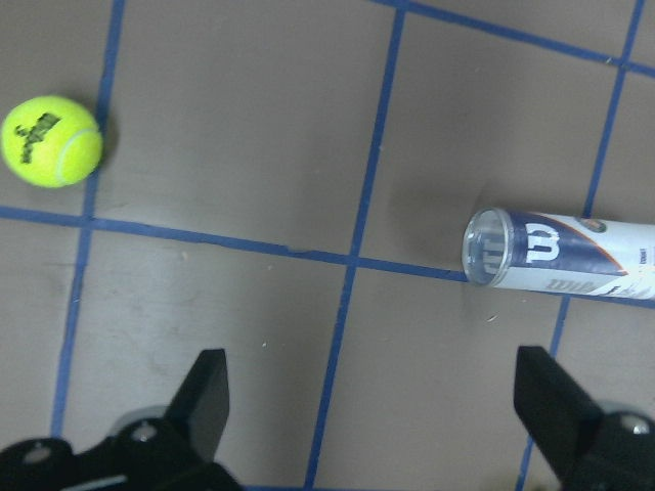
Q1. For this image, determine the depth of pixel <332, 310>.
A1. Pixel <332, 310> sits about 46.4 cm away.

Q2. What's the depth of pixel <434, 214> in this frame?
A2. Roughly 47.2 cm.

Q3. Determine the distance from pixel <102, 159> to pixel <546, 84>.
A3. 42.3 cm

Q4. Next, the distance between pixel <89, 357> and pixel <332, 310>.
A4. The distance is about 22.2 cm.

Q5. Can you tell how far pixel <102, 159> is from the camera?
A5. I'd say 40.8 cm.

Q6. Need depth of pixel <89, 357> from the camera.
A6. Its depth is about 42.6 cm.

